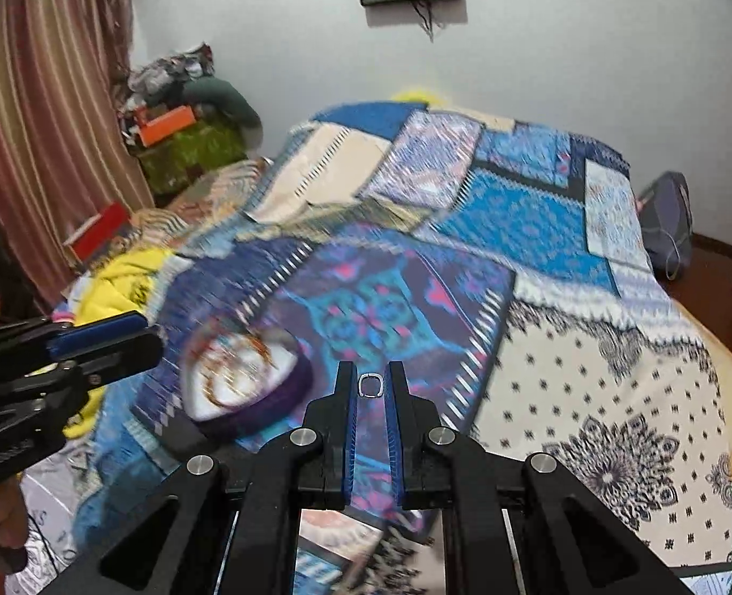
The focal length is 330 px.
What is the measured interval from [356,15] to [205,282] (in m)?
1.371

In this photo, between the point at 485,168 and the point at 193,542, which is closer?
the point at 193,542

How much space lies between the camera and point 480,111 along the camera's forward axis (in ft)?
3.856

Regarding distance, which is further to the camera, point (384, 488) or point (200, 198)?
point (200, 198)

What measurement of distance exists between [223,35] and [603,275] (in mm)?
1932

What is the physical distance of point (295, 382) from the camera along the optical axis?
0.229 m

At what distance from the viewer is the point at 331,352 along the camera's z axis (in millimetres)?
265

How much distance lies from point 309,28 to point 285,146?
101.1 cm

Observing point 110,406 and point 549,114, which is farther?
point 549,114

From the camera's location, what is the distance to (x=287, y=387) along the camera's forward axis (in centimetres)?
22.3

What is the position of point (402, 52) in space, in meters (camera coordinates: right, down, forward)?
(0.155, -1.026, 1.101)

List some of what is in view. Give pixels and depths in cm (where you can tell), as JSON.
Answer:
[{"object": "grey bag", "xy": [667, 227]}, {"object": "small silver ring", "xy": [371, 384]}, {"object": "striped curtain", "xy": [28, 125]}, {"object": "patchwork bedspread", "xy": [482, 227], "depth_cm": 44.8}, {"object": "purple-rimmed bowl", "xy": [247, 376], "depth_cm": 22.9}]

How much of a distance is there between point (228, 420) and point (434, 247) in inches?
10.12

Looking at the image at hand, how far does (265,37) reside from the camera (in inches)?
47.06

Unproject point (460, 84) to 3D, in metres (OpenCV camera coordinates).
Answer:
(0.395, -0.879, 1.124)

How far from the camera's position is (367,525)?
16.9cm

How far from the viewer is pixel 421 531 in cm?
16.1

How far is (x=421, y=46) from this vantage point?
1058 millimetres
